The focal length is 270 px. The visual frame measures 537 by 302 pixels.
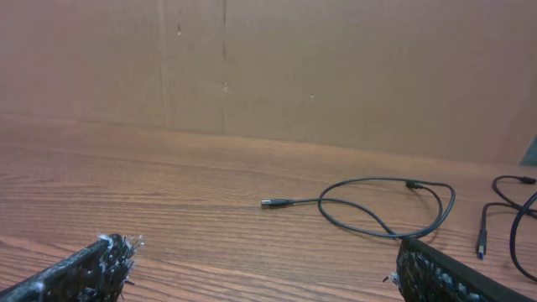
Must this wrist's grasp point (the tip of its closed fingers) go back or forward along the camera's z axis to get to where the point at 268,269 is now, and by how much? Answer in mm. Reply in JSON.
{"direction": "forward", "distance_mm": 212}

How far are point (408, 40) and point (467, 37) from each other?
0.346 ft

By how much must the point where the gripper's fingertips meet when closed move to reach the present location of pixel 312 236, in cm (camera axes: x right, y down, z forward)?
(6.1, 8.0, 26.5)

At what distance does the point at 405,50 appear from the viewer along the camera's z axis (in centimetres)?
52.9

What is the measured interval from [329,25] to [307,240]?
0.407 metres

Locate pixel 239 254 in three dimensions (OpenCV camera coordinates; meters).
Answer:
(-0.032, 0.125, 0.325)

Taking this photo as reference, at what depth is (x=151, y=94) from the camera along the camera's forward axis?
633 mm

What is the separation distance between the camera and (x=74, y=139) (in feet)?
1.918

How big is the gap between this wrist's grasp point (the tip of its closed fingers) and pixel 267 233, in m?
0.274

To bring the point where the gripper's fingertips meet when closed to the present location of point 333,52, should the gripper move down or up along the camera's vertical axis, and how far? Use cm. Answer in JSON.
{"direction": "up", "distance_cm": 23.1}

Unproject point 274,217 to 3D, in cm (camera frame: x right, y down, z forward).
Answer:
(1.2, 9.6, 39.1)

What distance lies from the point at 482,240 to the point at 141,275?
424mm

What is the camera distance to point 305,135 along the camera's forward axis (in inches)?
24.62

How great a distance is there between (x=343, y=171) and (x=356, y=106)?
0.516 ft

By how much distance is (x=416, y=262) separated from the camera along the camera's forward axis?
0.276 ft

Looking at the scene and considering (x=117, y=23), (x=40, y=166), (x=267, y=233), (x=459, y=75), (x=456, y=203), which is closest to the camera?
(x=267, y=233)

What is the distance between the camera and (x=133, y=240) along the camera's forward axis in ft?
1.093

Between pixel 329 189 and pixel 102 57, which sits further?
pixel 102 57

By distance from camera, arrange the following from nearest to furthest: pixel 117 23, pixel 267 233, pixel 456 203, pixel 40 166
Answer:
pixel 267 233 < pixel 456 203 < pixel 40 166 < pixel 117 23

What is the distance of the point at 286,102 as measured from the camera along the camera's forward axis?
0.601m

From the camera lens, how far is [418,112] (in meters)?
0.573

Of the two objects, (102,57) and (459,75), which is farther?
(102,57)

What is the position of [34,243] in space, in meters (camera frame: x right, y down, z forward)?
(-0.276, 0.112, 0.320)

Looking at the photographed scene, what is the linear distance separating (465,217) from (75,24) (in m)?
0.835

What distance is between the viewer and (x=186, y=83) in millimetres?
613

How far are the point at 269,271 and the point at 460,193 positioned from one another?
0.380m

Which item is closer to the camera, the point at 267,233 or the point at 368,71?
the point at 267,233
